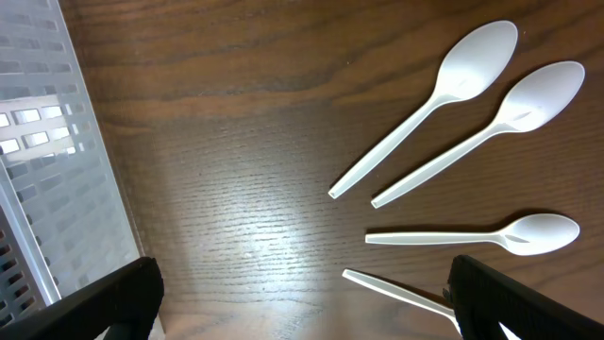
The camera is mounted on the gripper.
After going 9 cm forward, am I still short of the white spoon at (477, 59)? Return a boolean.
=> True
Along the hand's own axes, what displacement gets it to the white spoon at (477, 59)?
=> Right by 11.7 cm, up by 5.3 cm, forward by 14.3 cm.
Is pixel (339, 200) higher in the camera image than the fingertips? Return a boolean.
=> True.
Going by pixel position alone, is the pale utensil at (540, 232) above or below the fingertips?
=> Above.
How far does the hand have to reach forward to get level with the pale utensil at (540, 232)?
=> 12.6 cm.
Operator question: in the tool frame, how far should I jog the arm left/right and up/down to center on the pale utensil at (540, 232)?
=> Right by 18.9 cm, down by 7.4 cm.
